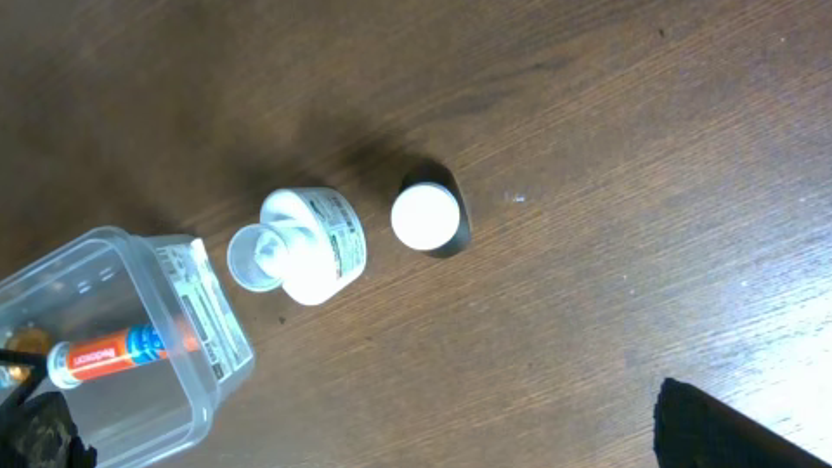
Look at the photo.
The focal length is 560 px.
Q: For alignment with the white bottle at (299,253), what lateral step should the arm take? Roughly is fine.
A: 22 mm left
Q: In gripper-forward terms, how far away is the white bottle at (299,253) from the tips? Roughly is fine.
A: about 168 mm
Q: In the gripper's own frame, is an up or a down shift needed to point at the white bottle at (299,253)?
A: down
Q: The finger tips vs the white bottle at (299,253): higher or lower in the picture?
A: lower
